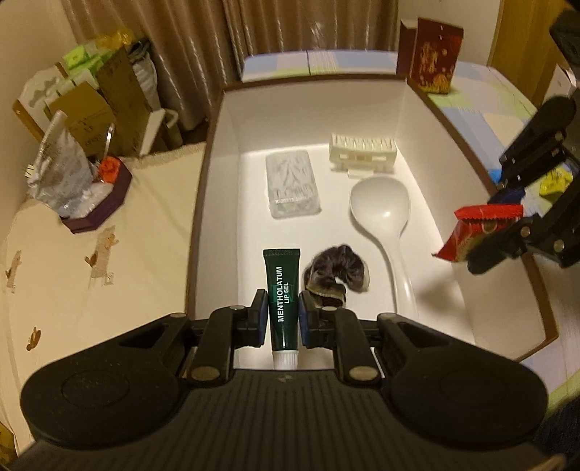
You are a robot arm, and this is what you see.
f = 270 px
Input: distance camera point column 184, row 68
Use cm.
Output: 130.1 centimetres.
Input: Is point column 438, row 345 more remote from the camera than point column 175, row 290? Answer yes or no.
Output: No.
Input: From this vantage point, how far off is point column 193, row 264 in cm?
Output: 17.2 centimetres.
